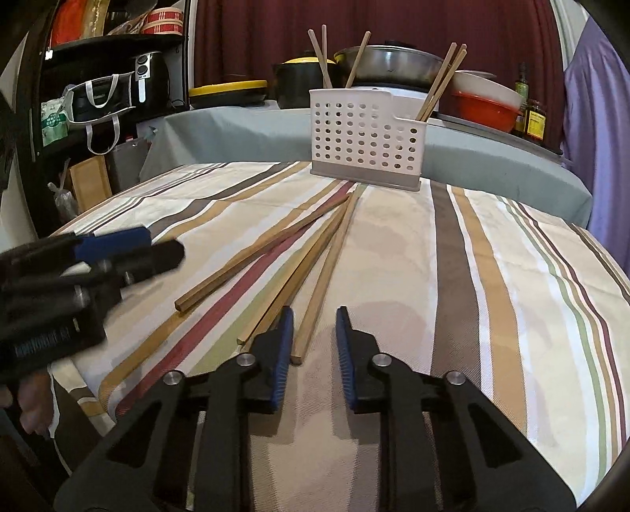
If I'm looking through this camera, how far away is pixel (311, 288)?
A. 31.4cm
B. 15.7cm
B
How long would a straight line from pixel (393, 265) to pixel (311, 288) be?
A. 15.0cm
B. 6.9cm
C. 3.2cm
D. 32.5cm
B
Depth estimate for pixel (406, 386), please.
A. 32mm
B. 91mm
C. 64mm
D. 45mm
C
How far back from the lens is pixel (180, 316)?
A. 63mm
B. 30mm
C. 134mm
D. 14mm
C
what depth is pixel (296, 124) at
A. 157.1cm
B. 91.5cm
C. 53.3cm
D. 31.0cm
C
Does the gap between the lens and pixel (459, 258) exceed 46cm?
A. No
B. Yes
A
